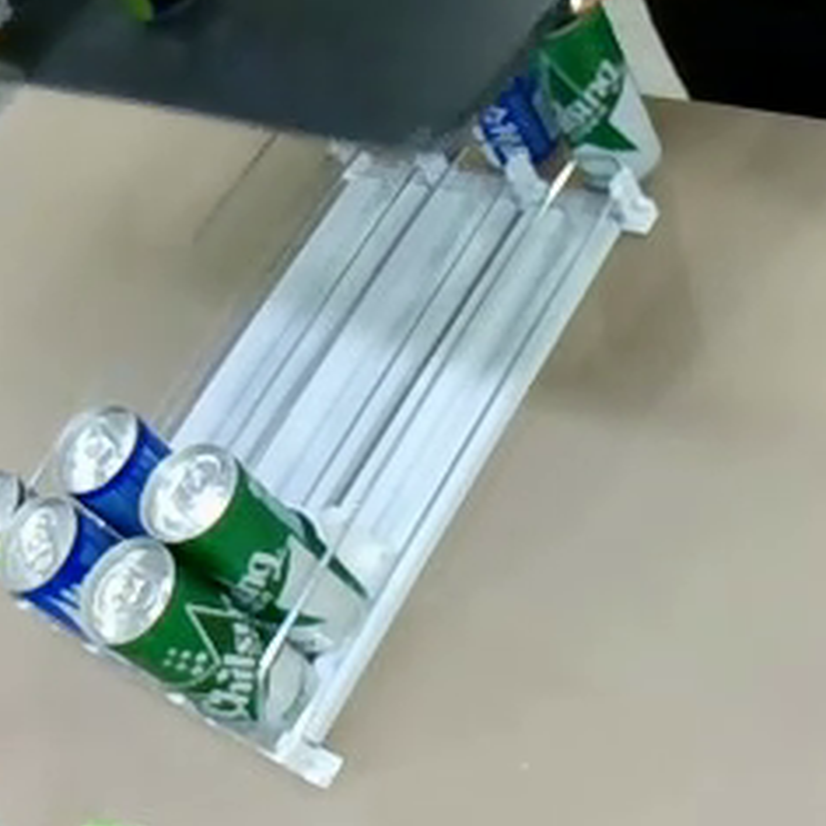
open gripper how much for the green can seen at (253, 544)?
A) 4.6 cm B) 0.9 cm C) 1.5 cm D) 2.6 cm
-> A) 4.6 cm
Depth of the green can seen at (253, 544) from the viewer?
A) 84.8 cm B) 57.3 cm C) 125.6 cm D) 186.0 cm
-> B) 57.3 cm
